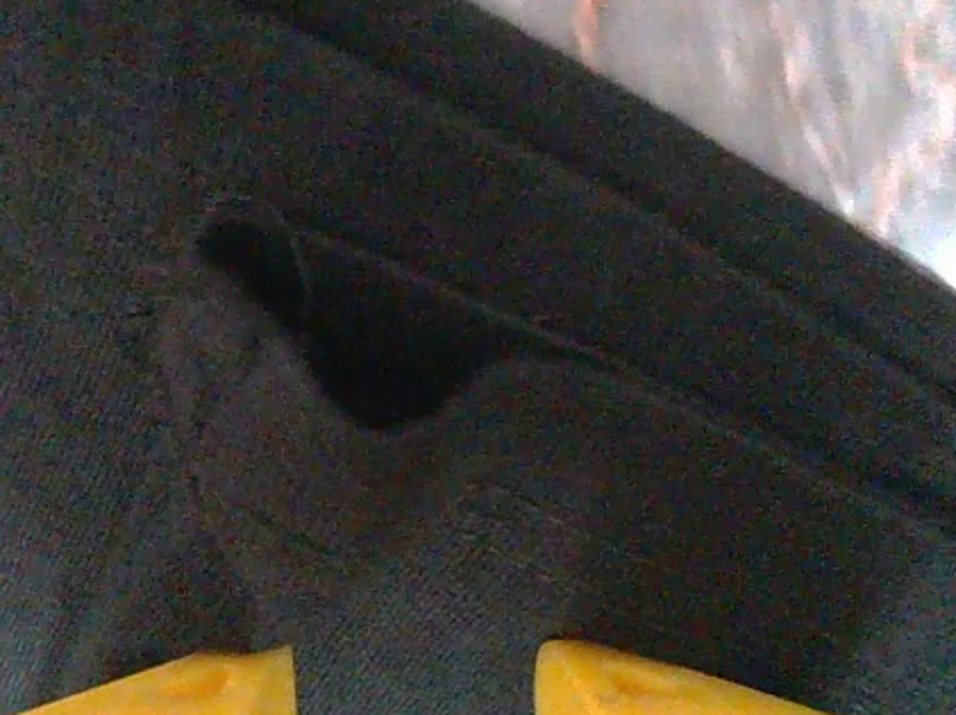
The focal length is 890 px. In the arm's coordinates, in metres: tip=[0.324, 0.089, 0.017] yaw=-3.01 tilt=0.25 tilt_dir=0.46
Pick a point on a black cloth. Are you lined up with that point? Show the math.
Black cloth: at (12, 461)
Going straight down, the gripper lands at: (421, 675)
Error right in the image ≈ -0.040 m
Error up in the image ≈ 0.023 m
Image right, in the arm's axes = (cos(yaw), sin(yaw)) = (cos(-3.01), sin(-3.01)) = (-0.991, -0.131)
Image up, in the arm's axes = (-sin(yaw), cos(yaw)) = (0.131, -0.991)
Move = error right × image right + error up × image up = -0.040 × (-0.991, -0.131) + 0.023 × (0.131, -0.991) = (0.043, -0.018) m
Target = tip + move = (0.324, 0.089) + (0.043, -0.018) = (0.367, 0.071) m
Length of the move = √(0.043² + (-0.018)²) = 0.047 m
Lined up (within 0.02 m)? 0.047 ≥ 0.02, so no
